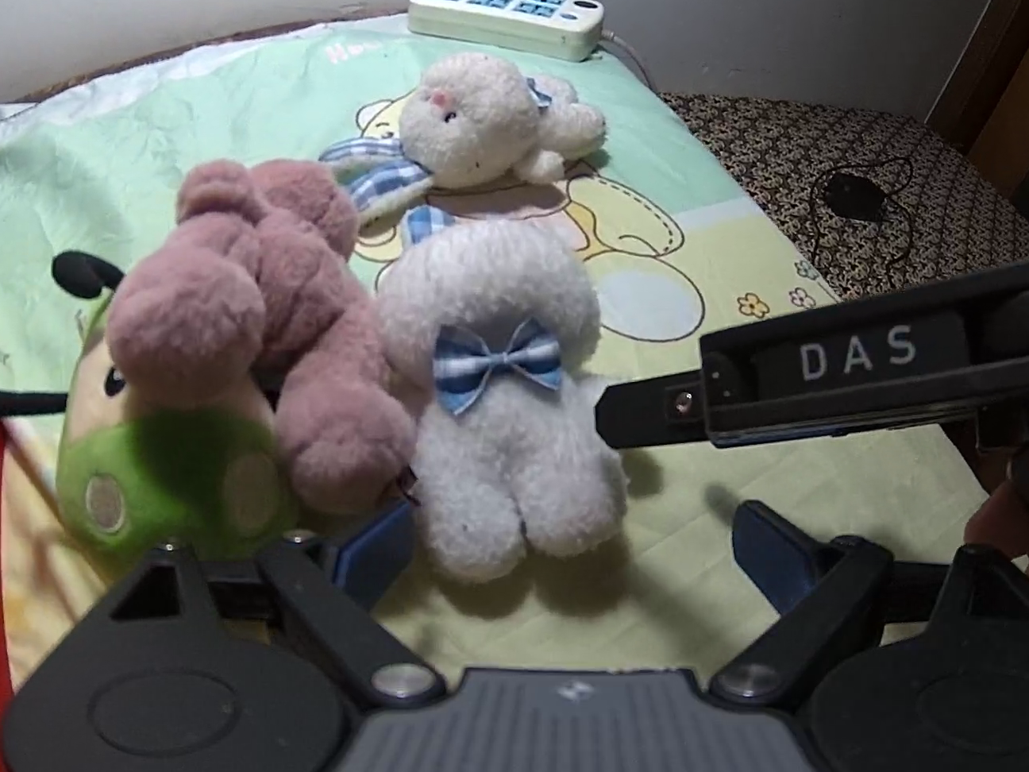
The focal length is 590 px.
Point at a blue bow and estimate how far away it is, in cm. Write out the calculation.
Pixel: (467, 364)
Opposite edges: (433, 372), (560, 361)
Size in pixels = sqrt((560 - 433)**2 + (372 - 361)**2) = 127 px
Physical size ~ 4.1 cm
Depth = focal length * physical size / size in pixels = 590 * 4.1 / 127 = 19.0 cm
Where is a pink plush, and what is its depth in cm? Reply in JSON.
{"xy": [251, 285], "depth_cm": 12.7}
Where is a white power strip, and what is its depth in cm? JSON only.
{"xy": [551, 23], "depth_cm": 43.0}
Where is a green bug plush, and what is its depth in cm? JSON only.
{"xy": [145, 472], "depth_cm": 11.8}
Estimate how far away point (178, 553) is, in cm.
7.9
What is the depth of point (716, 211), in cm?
35.7
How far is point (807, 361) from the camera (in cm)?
9.6
